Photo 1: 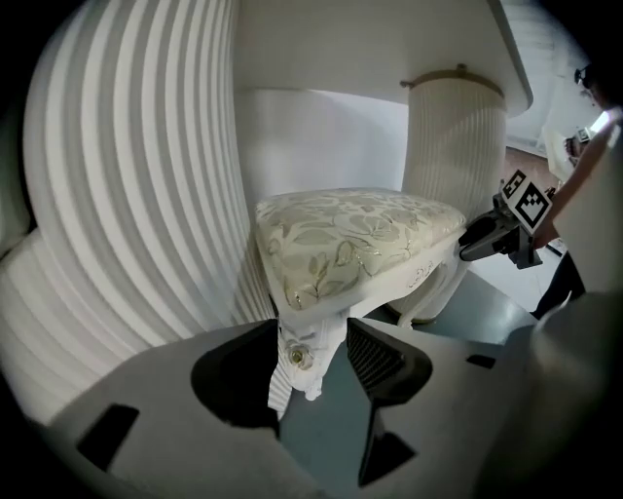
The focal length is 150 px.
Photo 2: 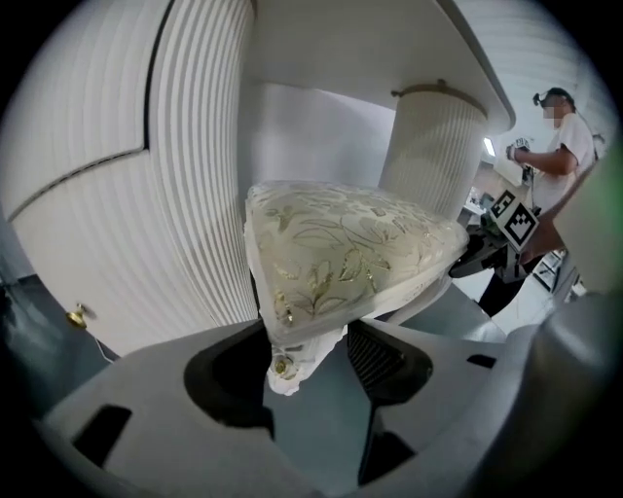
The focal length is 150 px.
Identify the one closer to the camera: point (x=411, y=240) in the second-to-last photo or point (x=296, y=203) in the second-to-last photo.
point (x=411, y=240) in the second-to-last photo
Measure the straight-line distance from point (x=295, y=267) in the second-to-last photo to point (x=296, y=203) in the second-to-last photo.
11cm
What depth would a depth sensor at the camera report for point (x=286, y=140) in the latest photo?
39cm
